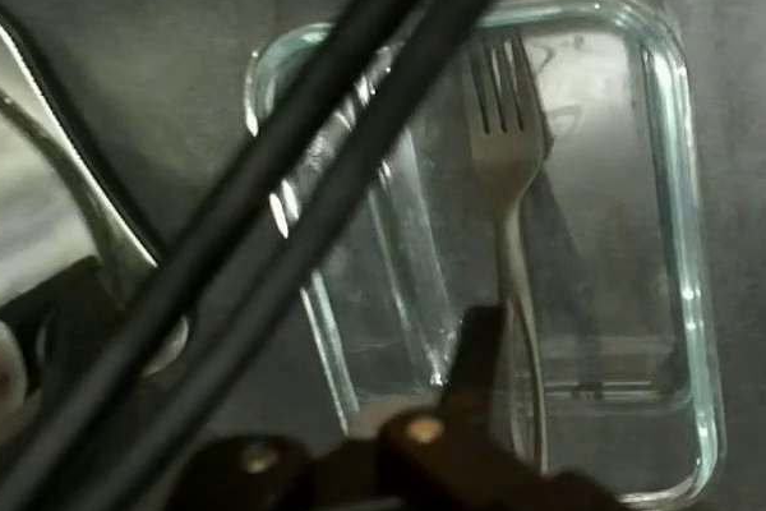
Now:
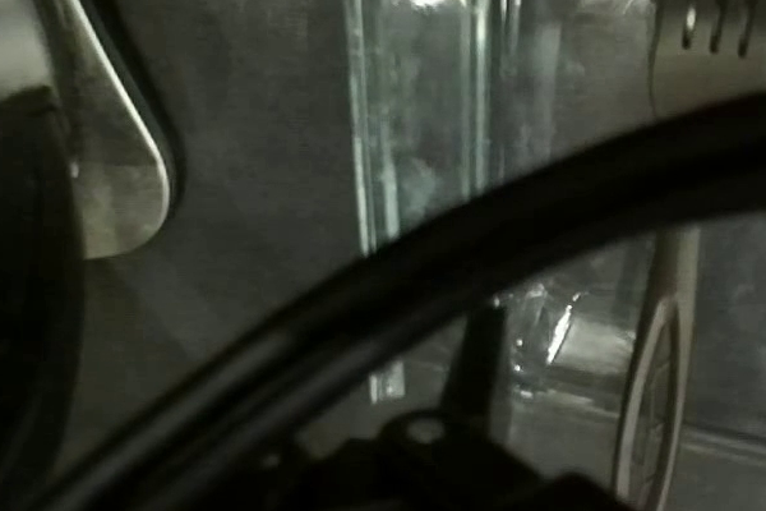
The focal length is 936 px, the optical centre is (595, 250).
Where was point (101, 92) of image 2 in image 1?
[130, 254]
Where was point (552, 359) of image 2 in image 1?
hidden
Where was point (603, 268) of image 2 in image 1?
[487, 296]
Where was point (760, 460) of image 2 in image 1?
[631, 408]
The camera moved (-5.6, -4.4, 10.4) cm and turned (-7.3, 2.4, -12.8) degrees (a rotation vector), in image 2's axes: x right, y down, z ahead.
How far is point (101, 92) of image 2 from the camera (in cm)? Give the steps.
In image 1: (130, 254)
Lens distortion: small
With the camera's turn undone = (130, 254) rotated by (7.3, -2.4, 12.8) degrees = (98, 22)
Shift in y = 22 - 92 = -70 px
Pixels from centre = 22 - 250 = -228 px
Depth = (focal length * move down - pixels from centre * move ahead) / shift = (936 * (-4.4) - (-228) * 10.4) / (-70) = (-4118.4 - (-2371.2)) / (-70) = -1747.2 / (-70) = 25.0 cm
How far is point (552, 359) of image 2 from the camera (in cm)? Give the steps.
In image 1: hidden, so can't triangulate
Depth: about 27.1 cm
